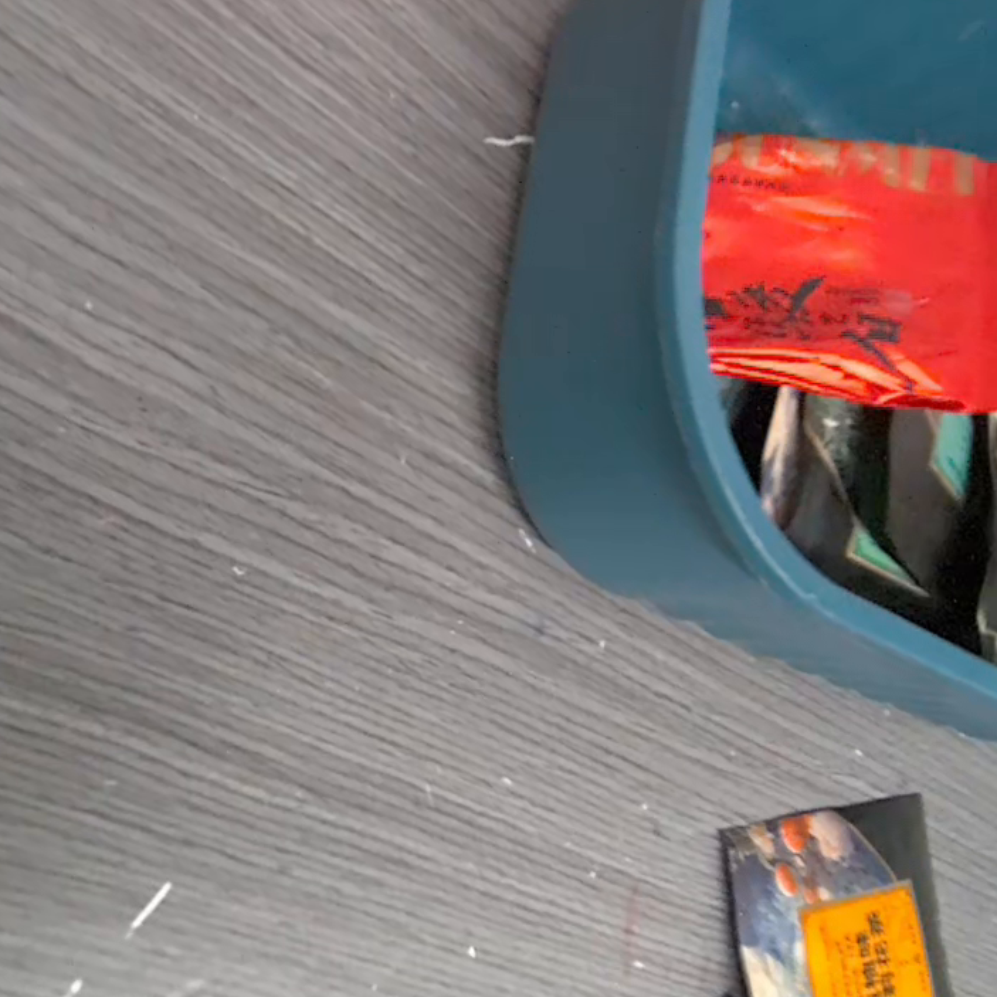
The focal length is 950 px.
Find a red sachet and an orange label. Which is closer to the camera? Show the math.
Red sachet: pixel (875, 254), depth ≈ 19.8 cm
Orange label: pixel (867, 945), depth ≈ 25.0 cm
Depths: 19.8 < 25.0
Closer: red sachet
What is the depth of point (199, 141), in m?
0.17
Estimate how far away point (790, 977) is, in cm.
23.6
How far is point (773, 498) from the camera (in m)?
0.21
